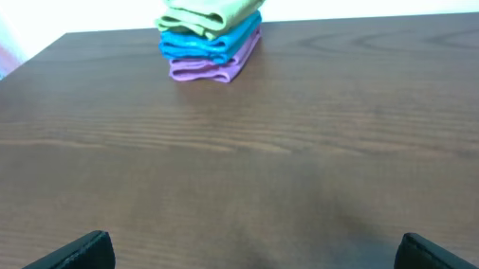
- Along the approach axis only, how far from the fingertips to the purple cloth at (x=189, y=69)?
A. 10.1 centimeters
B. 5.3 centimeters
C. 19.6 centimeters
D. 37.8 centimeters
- D
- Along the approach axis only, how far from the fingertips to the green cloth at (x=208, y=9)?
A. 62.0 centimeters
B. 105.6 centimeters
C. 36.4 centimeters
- C
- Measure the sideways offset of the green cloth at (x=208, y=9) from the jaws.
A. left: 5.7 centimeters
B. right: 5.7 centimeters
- A
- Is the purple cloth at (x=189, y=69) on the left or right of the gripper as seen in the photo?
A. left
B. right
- A
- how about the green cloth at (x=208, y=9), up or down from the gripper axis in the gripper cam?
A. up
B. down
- A
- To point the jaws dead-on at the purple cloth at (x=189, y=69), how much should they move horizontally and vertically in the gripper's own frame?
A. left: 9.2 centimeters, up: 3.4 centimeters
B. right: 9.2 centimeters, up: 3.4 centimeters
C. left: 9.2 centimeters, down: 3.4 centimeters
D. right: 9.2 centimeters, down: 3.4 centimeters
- C
